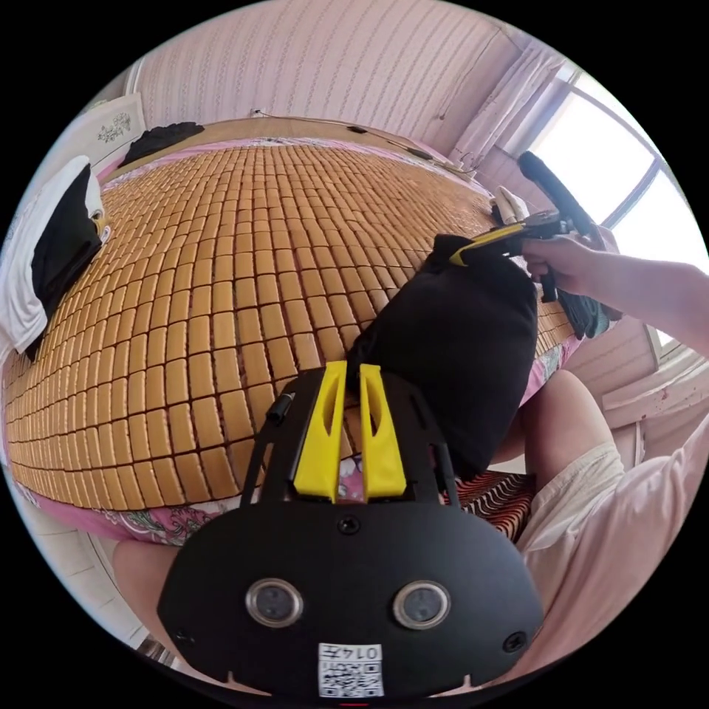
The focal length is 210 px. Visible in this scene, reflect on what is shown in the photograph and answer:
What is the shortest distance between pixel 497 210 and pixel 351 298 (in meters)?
0.773

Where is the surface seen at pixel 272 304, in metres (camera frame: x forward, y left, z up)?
(0.187, 0.082, 0.055)

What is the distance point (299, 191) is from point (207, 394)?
1.186 feet

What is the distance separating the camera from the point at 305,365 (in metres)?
0.174

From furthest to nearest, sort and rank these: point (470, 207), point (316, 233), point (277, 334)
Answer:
1. point (470, 207)
2. point (316, 233)
3. point (277, 334)

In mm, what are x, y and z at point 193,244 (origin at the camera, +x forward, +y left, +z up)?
(183, 202, 145)

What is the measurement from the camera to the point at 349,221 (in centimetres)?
28.2

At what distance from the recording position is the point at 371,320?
214mm

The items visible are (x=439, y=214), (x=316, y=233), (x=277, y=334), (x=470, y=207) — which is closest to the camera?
(x=277, y=334)

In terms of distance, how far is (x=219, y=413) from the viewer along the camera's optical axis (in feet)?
0.446

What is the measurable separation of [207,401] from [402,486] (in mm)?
153

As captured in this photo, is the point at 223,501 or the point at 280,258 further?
the point at 280,258

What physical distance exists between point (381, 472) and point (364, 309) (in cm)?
17.9

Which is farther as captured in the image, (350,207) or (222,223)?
(350,207)

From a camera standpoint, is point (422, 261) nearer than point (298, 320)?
No

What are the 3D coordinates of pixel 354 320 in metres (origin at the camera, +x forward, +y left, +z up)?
(0.208, 0.003, 0.041)

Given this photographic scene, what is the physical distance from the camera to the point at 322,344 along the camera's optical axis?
187 mm

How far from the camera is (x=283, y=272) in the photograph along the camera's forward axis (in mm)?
205

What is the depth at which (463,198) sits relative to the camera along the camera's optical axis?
55.7 cm

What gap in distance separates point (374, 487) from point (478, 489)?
327 millimetres

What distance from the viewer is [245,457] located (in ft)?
0.430

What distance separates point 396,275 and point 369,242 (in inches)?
2.70

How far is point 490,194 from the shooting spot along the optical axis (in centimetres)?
81.9
